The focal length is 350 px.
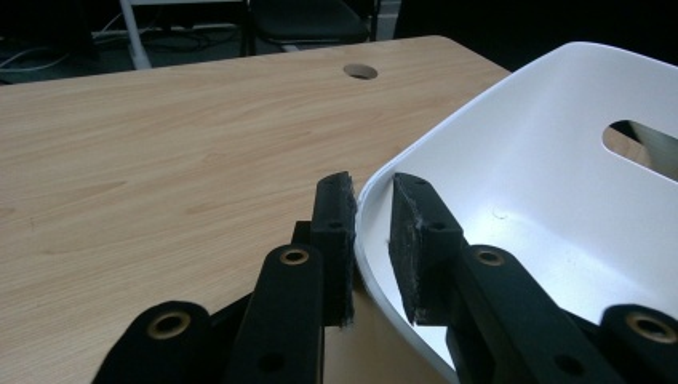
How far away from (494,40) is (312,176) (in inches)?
38.35

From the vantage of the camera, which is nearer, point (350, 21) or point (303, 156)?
point (303, 156)

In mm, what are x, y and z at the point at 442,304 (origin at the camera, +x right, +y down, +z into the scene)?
(23, 25, 79)

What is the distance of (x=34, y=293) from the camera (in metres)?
0.208

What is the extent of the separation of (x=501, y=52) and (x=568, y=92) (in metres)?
0.917

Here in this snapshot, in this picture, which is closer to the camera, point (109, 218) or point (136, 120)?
point (109, 218)

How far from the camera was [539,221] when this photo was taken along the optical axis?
0.267 metres

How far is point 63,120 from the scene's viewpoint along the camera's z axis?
32.9 centimetres

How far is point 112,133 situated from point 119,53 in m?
1.669

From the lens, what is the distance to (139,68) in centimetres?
157.2

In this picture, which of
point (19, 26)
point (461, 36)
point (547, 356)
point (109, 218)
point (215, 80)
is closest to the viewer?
point (547, 356)

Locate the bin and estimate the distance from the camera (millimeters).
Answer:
[544, 160], 254 millimeters

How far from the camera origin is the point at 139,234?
0.813 feet

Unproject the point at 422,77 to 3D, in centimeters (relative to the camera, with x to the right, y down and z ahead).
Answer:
(12.1, -16.6, 50.0)

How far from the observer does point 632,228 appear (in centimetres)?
23.8

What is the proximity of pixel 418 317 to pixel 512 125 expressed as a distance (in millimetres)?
199

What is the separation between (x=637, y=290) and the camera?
238mm

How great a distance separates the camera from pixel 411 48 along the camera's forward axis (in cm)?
57.8
